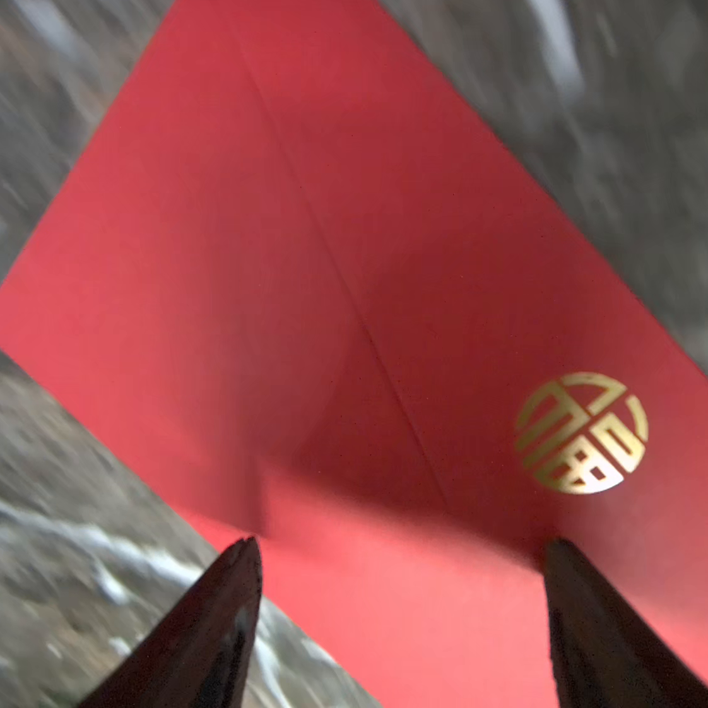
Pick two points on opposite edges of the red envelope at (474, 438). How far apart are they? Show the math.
Real span: about 10.7 cm
Edges: (283, 607), (635, 298)
Span in the image = sqrt((635 - 283)^2 + (607 - 298)^2) = 468 px
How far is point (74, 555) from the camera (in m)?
0.117
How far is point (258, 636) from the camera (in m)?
0.114
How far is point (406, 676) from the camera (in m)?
0.109
